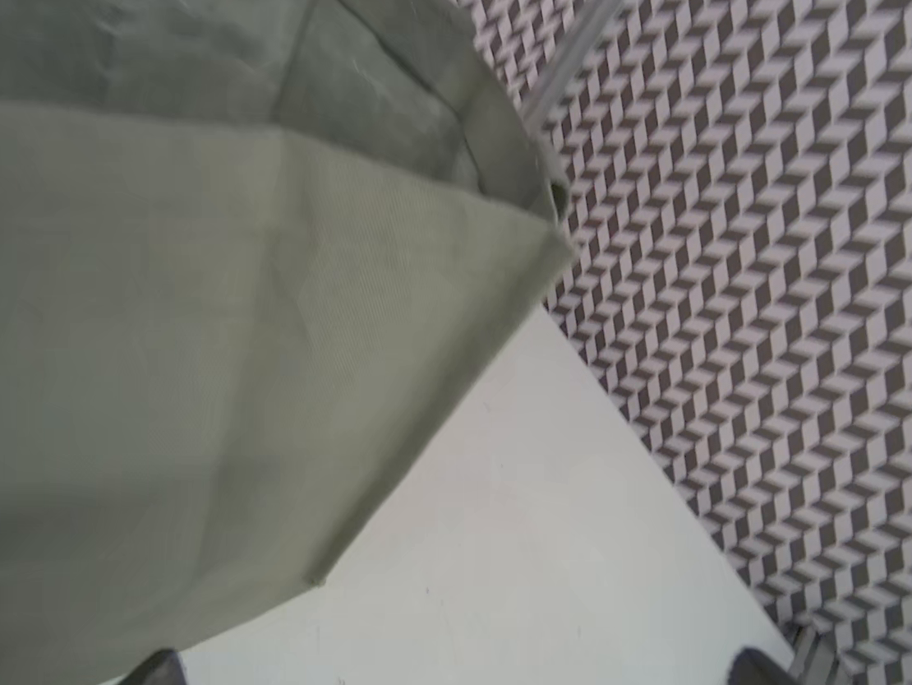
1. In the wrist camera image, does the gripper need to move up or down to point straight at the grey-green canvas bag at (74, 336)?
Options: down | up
up
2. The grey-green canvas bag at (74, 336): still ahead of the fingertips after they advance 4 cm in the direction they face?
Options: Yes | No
Yes
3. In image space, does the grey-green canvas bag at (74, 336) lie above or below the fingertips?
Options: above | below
above
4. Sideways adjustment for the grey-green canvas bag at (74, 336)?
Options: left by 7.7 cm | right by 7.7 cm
left by 7.7 cm
